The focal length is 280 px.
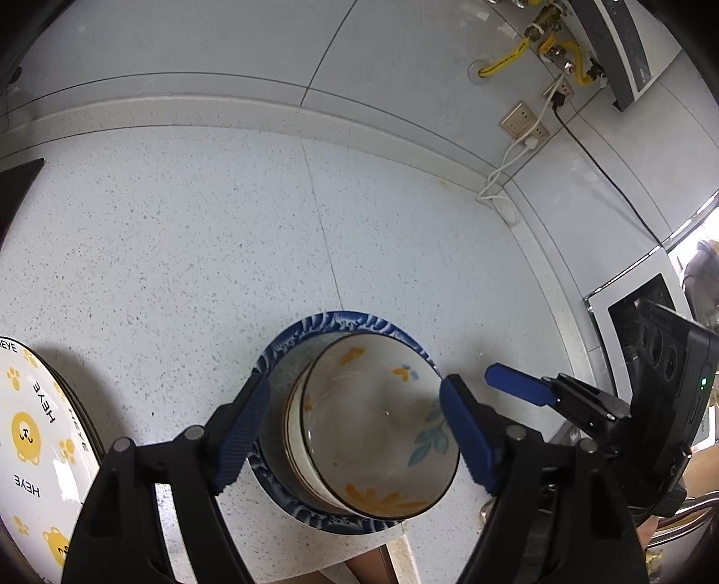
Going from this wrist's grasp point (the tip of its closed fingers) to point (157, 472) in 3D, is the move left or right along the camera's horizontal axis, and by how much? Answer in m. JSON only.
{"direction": "left", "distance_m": 0.060}

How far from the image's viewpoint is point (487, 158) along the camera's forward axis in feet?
1.799

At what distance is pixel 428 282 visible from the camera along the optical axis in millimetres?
360

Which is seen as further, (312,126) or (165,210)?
(312,126)

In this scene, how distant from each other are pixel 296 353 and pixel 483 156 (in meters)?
0.621

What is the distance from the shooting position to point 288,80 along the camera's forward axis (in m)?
0.310

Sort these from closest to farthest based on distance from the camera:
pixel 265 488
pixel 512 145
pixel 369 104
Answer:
pixel 265 488 < pixel 369 104 < pixel 512 145

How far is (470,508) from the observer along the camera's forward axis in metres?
0.227

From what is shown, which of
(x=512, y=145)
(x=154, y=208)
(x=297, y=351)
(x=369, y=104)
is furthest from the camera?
(x=512, y=145)

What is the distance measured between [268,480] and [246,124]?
45.9 cm

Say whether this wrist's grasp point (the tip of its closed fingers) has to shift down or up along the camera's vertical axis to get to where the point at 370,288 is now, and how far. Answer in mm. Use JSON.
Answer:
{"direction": "up", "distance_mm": 51}

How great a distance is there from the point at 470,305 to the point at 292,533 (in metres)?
0.358

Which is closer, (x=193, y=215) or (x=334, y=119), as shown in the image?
(x=193, y=215)

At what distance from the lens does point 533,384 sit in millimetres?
160

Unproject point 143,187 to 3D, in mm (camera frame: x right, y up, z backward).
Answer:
(-245, 133, -230)

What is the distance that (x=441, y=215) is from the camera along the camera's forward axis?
47.1cm

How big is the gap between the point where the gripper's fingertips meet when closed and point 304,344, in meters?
0.079

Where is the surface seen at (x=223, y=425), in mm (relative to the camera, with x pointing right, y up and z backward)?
(-43, -40, -77)

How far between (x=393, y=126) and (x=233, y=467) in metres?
0.540

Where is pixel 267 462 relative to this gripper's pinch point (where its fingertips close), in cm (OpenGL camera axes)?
(-5.3, -6.1, -1.2)

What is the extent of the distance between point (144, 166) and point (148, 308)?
8.00 inches

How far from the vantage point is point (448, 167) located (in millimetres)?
544

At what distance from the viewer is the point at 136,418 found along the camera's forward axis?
14.7 cm

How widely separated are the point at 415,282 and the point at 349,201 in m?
0.144

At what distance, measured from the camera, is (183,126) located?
30.0cm

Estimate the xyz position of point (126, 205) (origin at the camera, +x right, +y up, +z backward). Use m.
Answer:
(-0.251, 0.107, -0.212)
